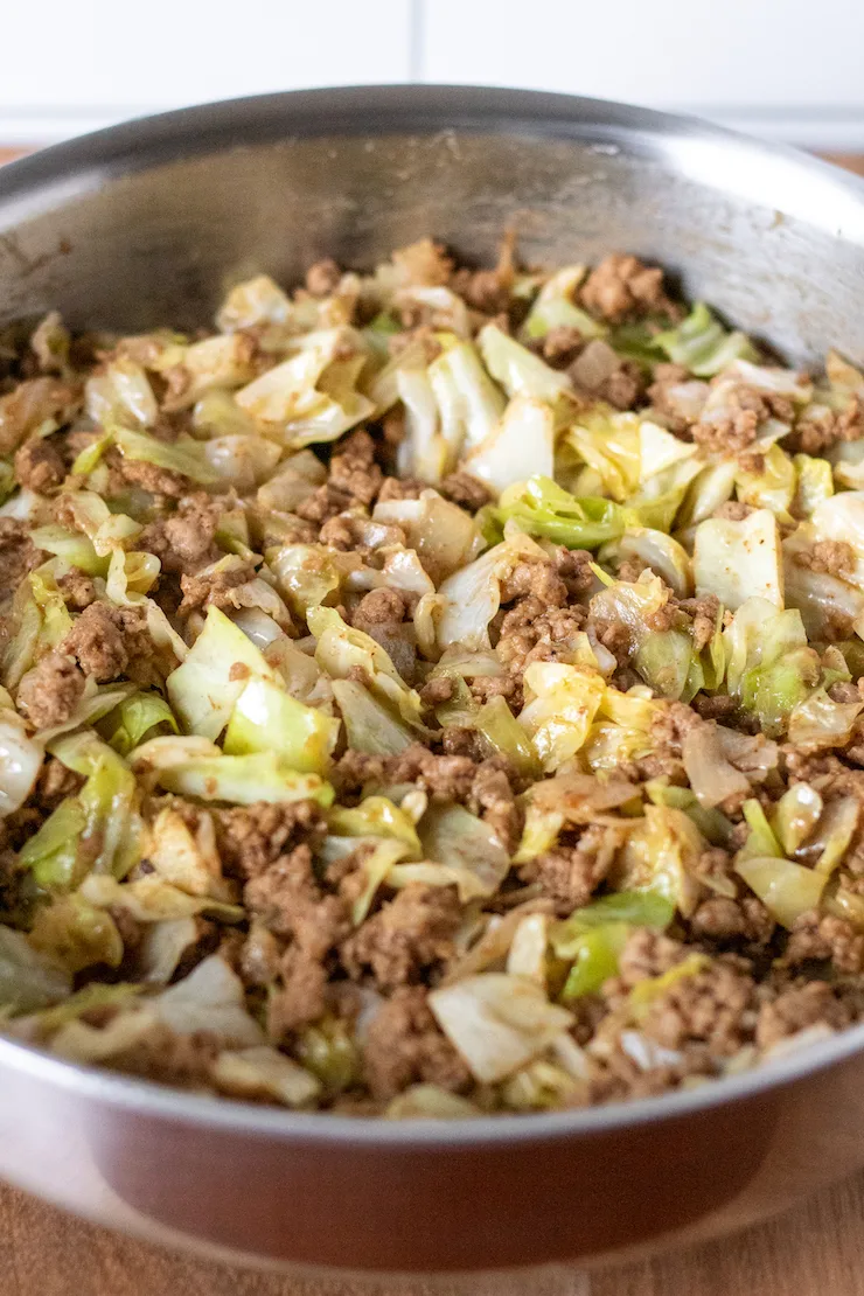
Prompt: Depth to the green cabbage piece near (243,779), please. In centimetres, please.
Response: 56.0 cm.

Prompt: Which is closest to the camera between point (249,674) and point (863,1100)?
Response: Point (863,1100).

Prompt: Quick one: depth of the chopped cabbage near (497,1022)? In centimetres, please.
Response: 50.6 cm.

